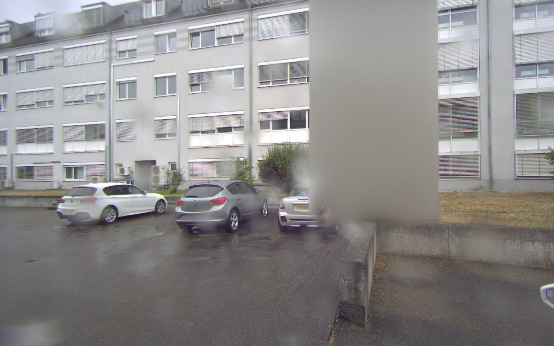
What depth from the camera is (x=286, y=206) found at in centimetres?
799

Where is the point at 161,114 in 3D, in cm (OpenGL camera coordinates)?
(-863, 428, -2081)

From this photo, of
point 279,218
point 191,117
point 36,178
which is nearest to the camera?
point 279,218

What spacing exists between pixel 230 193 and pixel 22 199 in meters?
16.2

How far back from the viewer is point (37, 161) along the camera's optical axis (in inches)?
936

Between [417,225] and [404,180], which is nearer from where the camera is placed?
[417,225]

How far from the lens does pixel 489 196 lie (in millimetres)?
10881

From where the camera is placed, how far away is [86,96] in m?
26.1

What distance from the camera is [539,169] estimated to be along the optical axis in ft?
49.3

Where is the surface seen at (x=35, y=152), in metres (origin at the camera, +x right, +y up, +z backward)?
(-20.48, 1.79, -23.86)

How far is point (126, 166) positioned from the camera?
21.1m

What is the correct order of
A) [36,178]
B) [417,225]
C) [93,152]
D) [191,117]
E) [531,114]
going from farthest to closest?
1. [36,178]
2. [93,152]
3. [191,117]
4. [531,114]
5. [417,225]

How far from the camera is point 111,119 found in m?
21.9

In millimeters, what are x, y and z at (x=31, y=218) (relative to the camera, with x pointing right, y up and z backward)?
(-10075, -1687, -11542)

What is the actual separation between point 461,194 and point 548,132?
319 inches

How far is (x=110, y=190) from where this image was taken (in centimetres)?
1058

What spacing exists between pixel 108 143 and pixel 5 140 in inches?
431

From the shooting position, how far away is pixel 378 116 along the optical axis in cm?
1705

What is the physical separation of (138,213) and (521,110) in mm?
19945

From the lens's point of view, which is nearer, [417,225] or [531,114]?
[417,225]

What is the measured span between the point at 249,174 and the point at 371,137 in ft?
25.2

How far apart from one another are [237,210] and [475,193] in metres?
10.2

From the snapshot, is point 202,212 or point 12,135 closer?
point 202,212
